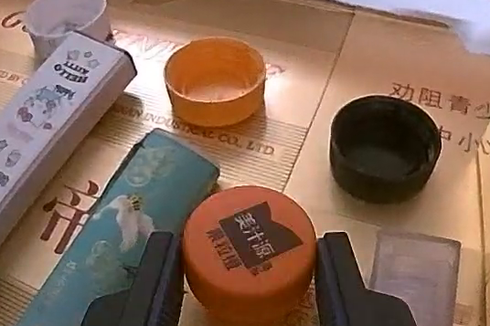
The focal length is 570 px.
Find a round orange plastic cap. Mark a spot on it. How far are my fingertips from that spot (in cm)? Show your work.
Where the fingertips would meet: pixel (258, 258), depth ≈ 12.9 cm
Round orange plastic cap: pixel (250, 242), depth ≈ 11.8 cm
Forward = object depth − fingertip depth = 11.8 − 12.9 = -1.1 cm
Right of the fingertips ≈ -0.2 cm
Down from the fingertips ≈ -0.7 cm
Distance = √(forward² + right² + down²) = √((-1.1)² + (-0.2)² + (-0.7)²) = 1.3 cm
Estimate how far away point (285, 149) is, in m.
0.16
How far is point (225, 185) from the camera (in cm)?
15.3
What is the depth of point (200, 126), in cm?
16.7
